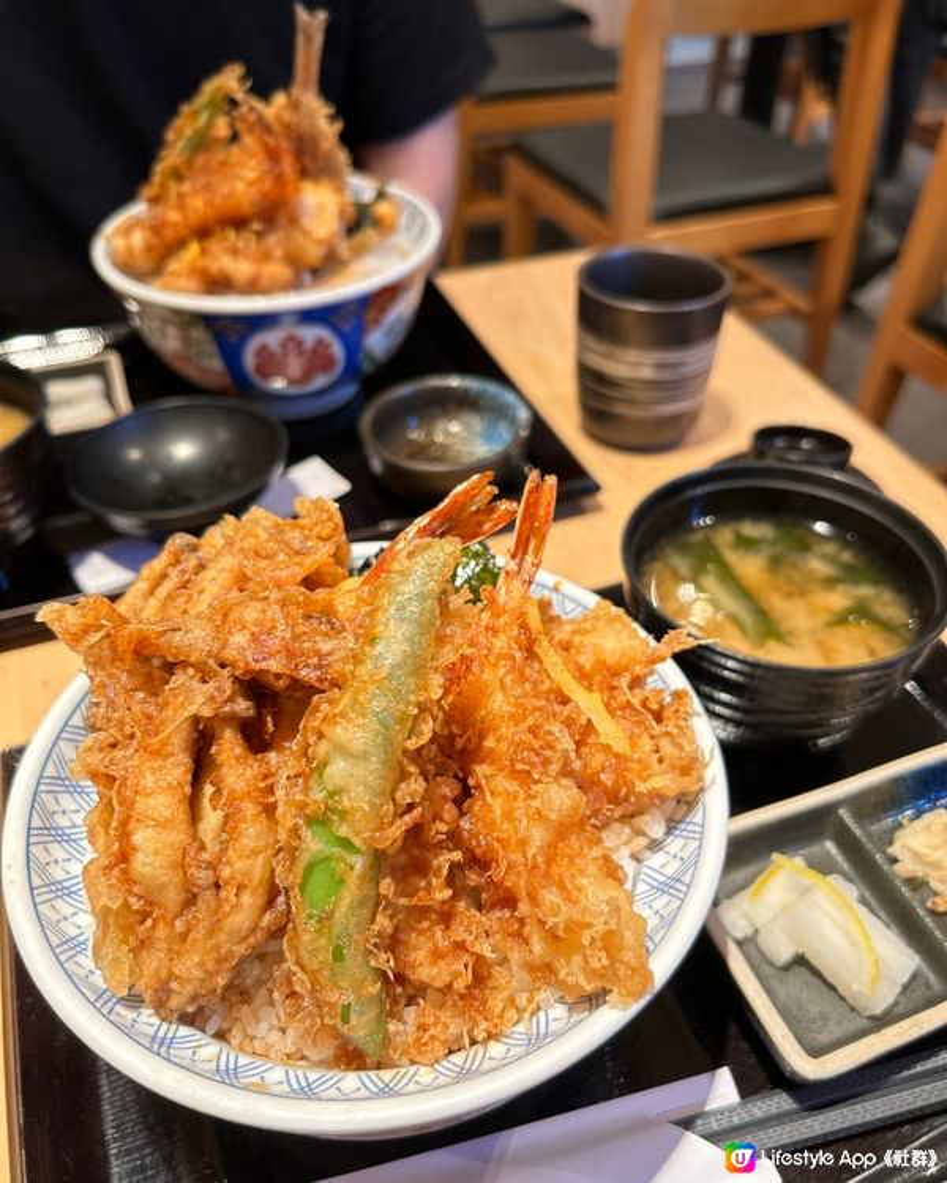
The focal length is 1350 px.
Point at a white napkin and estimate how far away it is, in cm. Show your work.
Location: (136, 551)
Opposite edges: (73, 576), (338, 472)
Apparent size = sqrt((338 - 73)^2 + (576 - 472)^2) = 285 px
Actual size: about 12.3 cm
Depth = focal length * actual size / apparent size = 1350 * 12.3 / 285 = 58.3 cm
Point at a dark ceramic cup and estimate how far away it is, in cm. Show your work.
Location: (646, 343)
Opposite edges: (630, 447), (662, 248)
Apparent size = sqrt((662 - 630)^2 + (447 - 248)^2) = 202 px
Actual size: about 9.3 cm
Depth = focal length * actual size / apparent size = 1350 * 9.3 / 202 = 62.2 cm
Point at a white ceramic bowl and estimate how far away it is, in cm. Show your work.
Location: (291, 325)
Opposite edges: (149, 341), (420, 294)
Apparent size = sqrt((420 - 149)^2 + (341 - 294)^2) = 275 px
Actual size: about 12.9 cm
Depth = focal length * actual size / apparent size = 1350 * 12.9 / 275 = 63.3 cm
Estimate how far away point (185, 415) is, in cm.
61.7
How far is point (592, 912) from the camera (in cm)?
39.0
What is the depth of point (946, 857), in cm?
45.7
